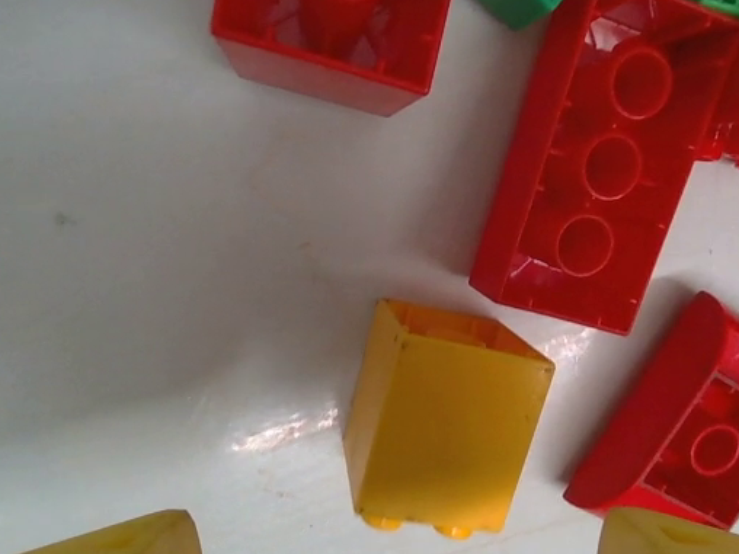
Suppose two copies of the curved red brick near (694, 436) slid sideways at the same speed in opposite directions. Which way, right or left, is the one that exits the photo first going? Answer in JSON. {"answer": "right"}
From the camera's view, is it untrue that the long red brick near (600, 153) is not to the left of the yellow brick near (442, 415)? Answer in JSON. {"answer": "no"}
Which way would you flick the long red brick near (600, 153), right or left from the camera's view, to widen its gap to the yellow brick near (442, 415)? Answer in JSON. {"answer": "right"}
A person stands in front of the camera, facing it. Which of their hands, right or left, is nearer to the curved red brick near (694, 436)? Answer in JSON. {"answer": "left"}
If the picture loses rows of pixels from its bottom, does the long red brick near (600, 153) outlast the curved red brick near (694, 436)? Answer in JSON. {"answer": "yes"}
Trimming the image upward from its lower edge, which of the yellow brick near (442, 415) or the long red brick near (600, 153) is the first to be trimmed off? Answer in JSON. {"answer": "the yellow brick"}
